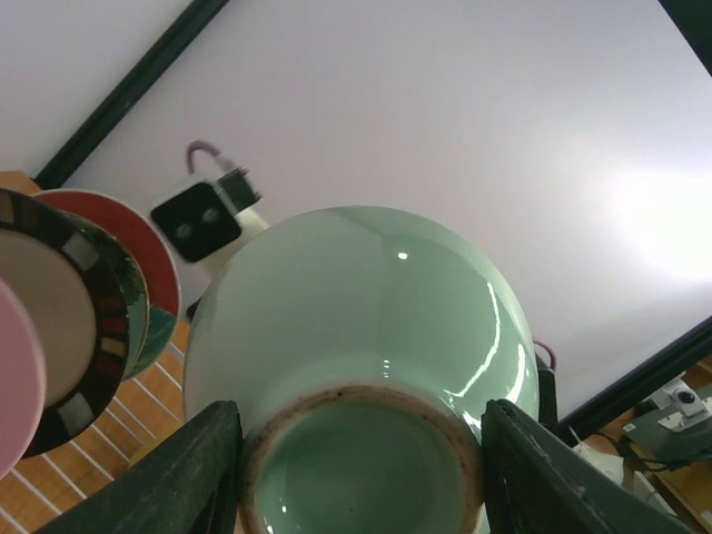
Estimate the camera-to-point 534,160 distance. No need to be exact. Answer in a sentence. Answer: It's 0.76 m away.
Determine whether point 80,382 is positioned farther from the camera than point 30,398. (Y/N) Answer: Y
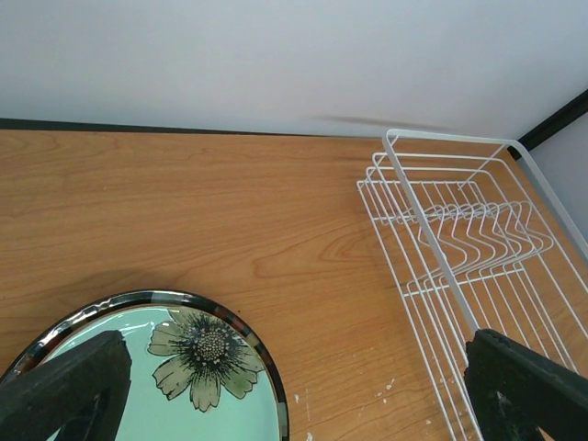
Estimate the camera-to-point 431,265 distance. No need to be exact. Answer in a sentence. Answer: It's 0.53 m away.
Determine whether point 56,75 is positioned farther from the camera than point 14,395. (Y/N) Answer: Y
